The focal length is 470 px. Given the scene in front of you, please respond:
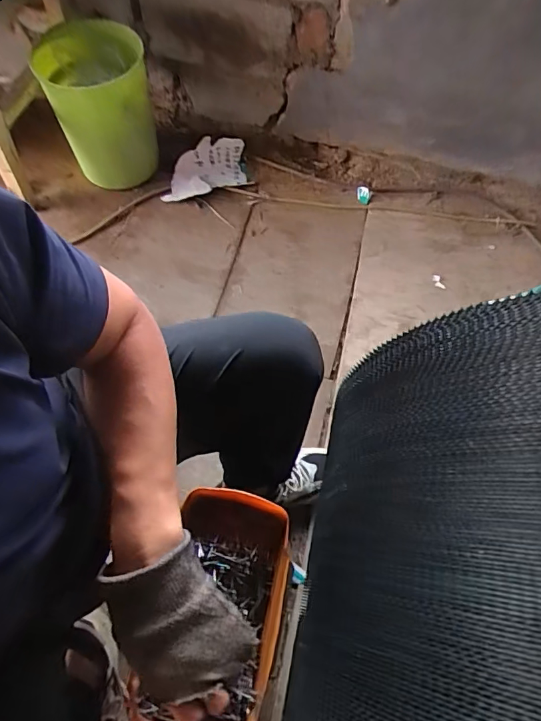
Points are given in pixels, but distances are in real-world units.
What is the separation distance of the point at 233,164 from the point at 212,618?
1.16 meters

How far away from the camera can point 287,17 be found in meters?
1.06

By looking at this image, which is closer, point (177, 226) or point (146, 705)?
point (146, 705)

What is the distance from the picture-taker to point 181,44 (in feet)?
3.88

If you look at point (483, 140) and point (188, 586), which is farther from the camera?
point (483, 140)

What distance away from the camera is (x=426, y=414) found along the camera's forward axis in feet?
1.26

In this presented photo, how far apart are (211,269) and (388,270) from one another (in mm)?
436

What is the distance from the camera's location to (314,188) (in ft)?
4.11

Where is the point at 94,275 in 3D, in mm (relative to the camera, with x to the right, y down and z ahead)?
(-148, -71, 398)

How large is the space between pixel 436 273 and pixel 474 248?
0.13 metres

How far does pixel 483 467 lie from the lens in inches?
12.79

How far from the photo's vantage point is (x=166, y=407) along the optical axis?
1.427 ft

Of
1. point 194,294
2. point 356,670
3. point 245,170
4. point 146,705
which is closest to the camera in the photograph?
point 356,670

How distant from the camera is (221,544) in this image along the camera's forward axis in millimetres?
483

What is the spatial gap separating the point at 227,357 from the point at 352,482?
0.636 ft

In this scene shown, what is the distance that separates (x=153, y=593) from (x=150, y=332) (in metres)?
0.23

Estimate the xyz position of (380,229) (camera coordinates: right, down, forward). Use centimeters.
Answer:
(28.6, -34.1, 123.3)

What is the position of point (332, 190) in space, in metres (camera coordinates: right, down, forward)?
(0.166, -0.455, 1.263)

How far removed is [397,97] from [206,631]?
1.21 m

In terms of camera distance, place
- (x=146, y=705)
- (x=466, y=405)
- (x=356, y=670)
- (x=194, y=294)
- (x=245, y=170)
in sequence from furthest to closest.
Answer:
(x=245, y=170), (x=194, y=294), (x=146, y=705), (x=356, y=670), (x=466, y=405)

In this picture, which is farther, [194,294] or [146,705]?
[194,294]

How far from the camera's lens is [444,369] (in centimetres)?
38.3

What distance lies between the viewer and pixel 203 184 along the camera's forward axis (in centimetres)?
122.1
